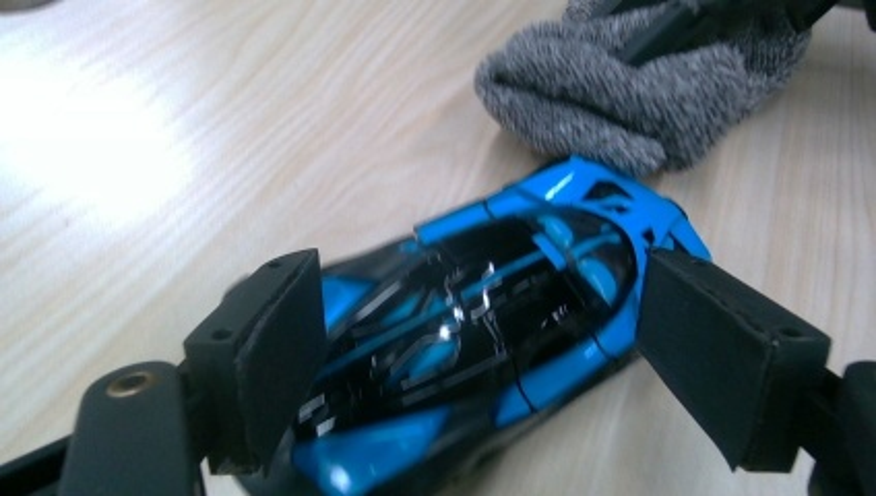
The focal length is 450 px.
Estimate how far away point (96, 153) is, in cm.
18.7
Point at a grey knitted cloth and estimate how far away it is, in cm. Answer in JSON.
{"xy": [639, 118], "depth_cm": 16.2}
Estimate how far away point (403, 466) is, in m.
0.10
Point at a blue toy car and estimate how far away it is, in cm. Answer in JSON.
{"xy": [482, 313], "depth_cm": 11.3}
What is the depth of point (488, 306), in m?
0.11
